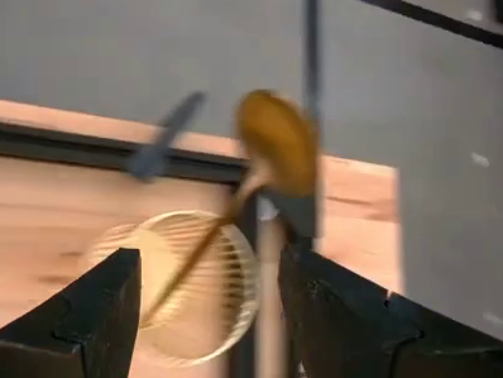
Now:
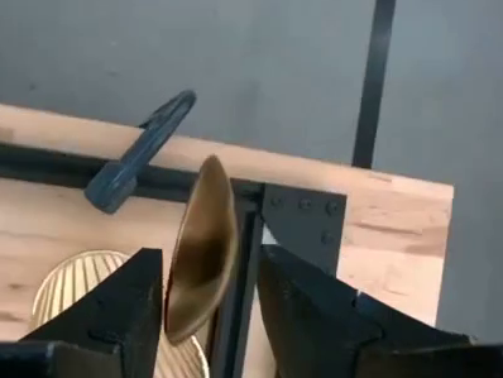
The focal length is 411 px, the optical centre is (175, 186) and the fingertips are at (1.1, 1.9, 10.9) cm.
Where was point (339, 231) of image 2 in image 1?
[316, 204]
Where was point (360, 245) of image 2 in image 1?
[333, 214]
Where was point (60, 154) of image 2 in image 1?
[97, 138]
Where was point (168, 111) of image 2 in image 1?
[187, 106]
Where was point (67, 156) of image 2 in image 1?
[103, 140]
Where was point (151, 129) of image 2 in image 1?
[175, 121]
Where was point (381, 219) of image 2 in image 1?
[344, 193]
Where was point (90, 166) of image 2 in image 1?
[124, 149]
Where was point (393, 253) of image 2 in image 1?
[360, 220]
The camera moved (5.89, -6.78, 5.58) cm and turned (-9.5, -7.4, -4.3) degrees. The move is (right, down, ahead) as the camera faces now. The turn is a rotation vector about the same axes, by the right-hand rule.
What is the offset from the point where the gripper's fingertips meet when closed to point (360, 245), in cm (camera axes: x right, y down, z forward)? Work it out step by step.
In image 1: (333, 214)
Lens distortion: small
With the camera's turn undone = (333, 214) rotated by (9.5, 7.4, 4.3) degrees = (397, 160)
Shift in y = 160 − 245 = -85 px
Pixels from centre = 160 − 186 = -26 px
Depth = (focal length × move down − pixels from centre × move ahead) ÷ shift = (411 × (-6.78) − (-26) × 5.58) ÷ (-85) = (-2786.58 − (-145.08)) ÷ (-85) = -2641.5 ÷ (-85) = 31.1 cm
Right of the camera = (x − centre x) × depth ÷ focal length = (360 − 175) × 31.1 ÷ 411 = 14.0 cm
Down from the camera = (y − centre y) × depth ÷ focal length = (245 − 186) × 31.1 ÷ 411 = 4.5 cm
Offset = (right, down, depth) − fingertips = (14.0, 4.5, 31.1) − (1.1, 1.9, 10.9) = (12.9, 2.6, 20.2) cm
Between the fingers? no
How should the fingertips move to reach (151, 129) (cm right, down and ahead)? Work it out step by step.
In image 1: (175, 121)
Lens distortion: small
With the camera's turn undone = (175, 121) rotated by (9.5, 7.4, 4.3) degrees = (237, 50)
Shift in x = 237 − 151 = 86 px
Pixels from centre = 237 − 175 = 62 px
Depth = (focal length × move right − pixels from centre × move ahead) ÷ shift = (411 × 5.89 − 62 × 5.58) ÷ 86 = (2420.79 − 345.96) ÷ 86 = 2074.83 ÷ 86 = 24.1 cm
Right of the camera = (x − centre x) × depth ÷ focal length = (151 − 175) × 24.1 ÷ 411 = -1.4 cm
Down from the camera = (y − centre y) × depth ÷ focal length = (129 − 186) × 24.1 ÷ 411 = -3.3 cm
Offset = (right, down, depth) − fingertips = (-1.4, -3.3, 24.1) − (1.1, 1.9, 10.9) = (-2.5, -5.2, 13.2) cm
Between the fingers? no
